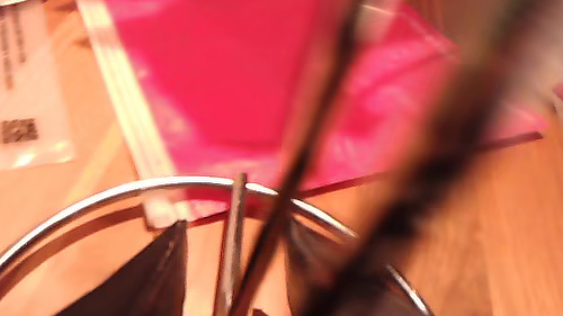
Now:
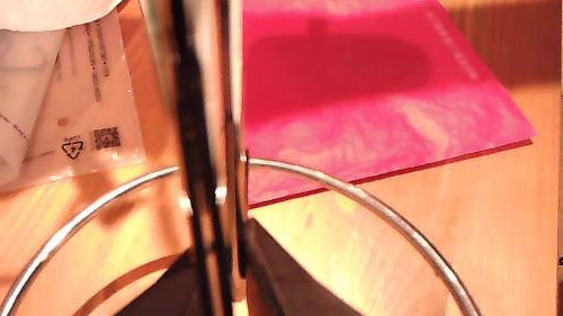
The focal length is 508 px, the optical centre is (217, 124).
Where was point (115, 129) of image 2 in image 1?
[31, 121]
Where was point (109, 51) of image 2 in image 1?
[28, 36]
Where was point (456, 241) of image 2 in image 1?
[485, 247]
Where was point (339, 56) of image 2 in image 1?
[309, 51]
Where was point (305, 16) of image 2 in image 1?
[266, 12]
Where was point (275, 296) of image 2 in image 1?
on the gripper
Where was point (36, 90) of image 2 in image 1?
out of view
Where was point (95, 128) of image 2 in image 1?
[2, 119]
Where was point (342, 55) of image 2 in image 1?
[313, 50]
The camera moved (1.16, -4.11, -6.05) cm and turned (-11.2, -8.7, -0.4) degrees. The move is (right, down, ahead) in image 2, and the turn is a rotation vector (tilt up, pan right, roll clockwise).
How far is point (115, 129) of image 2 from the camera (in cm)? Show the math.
Match in image 1: (31, 121)
Lens distortion: small
With the camera's turn undone = (31, 121) rotated by (11.2, 8.7, 0.4) degrees = (112, 21)
Parallax in y = 21 - 129 = -108 px
Pixels from centre = 21 - 124 = -103 px
Depth = (focal length * move down - pixels from centre * move ahead) / parallax = (508 * (-4.11) - (-103) * (-6.05)) / (-108) = (-2087.88 - 623.15) / (-108) = -2711.03 / (-108) = 25.1 cm
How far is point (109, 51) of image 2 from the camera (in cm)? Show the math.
Match in image 1: (28, 36)
Lens distortion: small
With the camera's turn undone = (28, 36) rotated by (11.2, 8.7, 0.4) degrees = (105, -66)
Parallax in y = -66 - 51 = -117 px
Pixels from centre = -66 - 124 = -190 px
Depth = (focal length * move down - pixels from centre * move ahead) / parallax = (508 * (-4.11) - (-190) * (-6.05)) / (-117) = (-2087.88 - 1149.5) / (-117) = -3237.38 / (-117) = 27.7 cm
